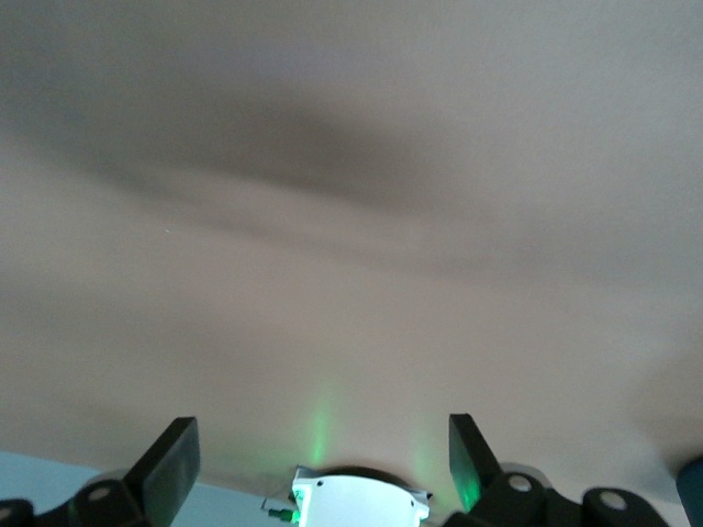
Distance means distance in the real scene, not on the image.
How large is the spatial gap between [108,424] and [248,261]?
41.5 centimetres

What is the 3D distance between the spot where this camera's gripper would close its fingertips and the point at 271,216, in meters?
0.128

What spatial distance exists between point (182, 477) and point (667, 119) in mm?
232

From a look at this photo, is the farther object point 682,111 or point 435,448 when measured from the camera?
point 435,448

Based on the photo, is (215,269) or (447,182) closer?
(447,182)

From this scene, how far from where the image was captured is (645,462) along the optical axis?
0.410 m

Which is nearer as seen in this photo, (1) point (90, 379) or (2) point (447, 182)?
(2) point (447, 182)

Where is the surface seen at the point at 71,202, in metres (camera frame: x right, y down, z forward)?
(-0.177, -0.039, 0.264)

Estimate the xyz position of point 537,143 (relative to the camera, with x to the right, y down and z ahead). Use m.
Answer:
(0.084, -0.056, 0.194)

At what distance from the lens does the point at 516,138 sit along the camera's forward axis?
19.4 cm

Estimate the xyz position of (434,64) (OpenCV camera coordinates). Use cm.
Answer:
(3.3, -8.4, 17.6)

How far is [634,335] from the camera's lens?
27.8 cm

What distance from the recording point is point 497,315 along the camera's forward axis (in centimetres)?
28.3

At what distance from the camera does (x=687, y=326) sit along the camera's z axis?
266 millimetres

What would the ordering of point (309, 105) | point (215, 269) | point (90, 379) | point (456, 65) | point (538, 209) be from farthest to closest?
1. point (90, 379)
2. point (215, 269)
3. point (538, 209)
4. point (309, 105)
5. point (456, 65)

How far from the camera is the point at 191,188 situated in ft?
0.793

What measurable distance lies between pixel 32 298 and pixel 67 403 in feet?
0.735

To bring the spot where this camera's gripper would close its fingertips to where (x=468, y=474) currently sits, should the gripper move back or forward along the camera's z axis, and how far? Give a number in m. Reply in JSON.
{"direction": "back", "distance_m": 0.041}

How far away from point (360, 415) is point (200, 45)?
34.8 cm

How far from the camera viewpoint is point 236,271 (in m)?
0.289

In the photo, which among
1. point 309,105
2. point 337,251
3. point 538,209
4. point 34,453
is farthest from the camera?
point 34,453

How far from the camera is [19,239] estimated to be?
0.974 feet

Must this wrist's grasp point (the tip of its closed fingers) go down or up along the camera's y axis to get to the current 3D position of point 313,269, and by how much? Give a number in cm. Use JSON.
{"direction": "up", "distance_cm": 5.7}

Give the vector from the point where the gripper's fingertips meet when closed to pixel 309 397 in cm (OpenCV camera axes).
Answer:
(-3.2, 6.8, 24.4)

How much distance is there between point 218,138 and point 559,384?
0.996 feet

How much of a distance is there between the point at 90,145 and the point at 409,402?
313mm

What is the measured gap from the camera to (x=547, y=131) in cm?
18.9
